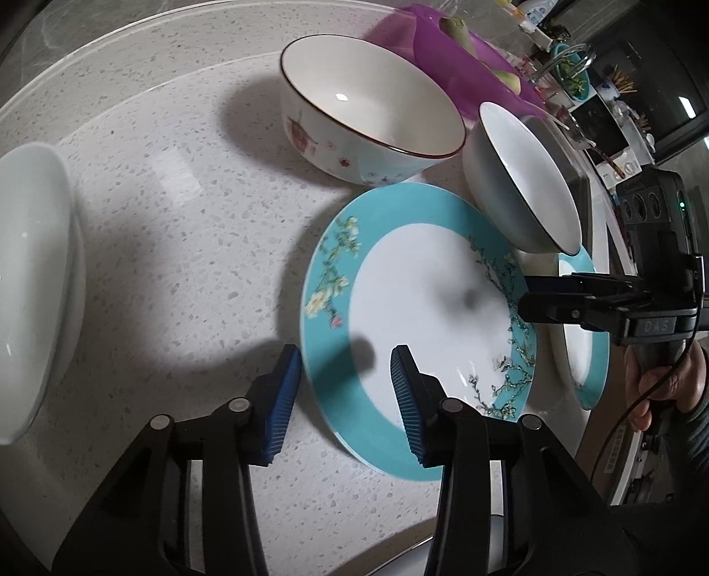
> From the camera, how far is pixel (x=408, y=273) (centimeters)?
15.3 centimeters.
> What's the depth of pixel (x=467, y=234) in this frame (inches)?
7.2 inches.
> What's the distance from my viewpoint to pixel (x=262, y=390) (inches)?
3.2 inches.
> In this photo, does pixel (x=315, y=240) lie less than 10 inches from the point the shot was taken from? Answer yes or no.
Yes.
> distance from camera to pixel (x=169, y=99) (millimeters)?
131 millimeters.
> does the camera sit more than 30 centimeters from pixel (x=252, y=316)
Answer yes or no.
No.
